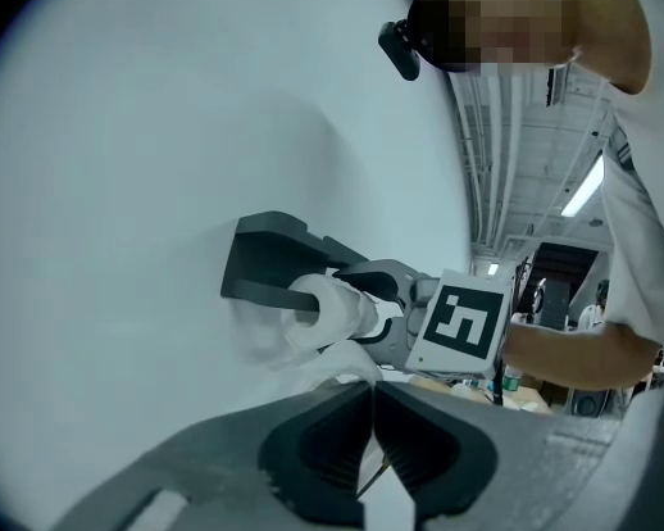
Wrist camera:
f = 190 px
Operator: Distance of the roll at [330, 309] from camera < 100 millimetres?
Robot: no
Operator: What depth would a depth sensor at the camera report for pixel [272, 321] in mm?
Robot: 298
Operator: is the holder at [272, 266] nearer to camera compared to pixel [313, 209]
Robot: yes
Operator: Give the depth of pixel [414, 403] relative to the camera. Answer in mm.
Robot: 63
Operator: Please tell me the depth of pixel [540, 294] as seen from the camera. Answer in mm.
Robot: 1809
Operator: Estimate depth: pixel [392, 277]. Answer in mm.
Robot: 220
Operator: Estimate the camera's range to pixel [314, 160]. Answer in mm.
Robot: 308
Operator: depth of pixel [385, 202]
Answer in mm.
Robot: 481
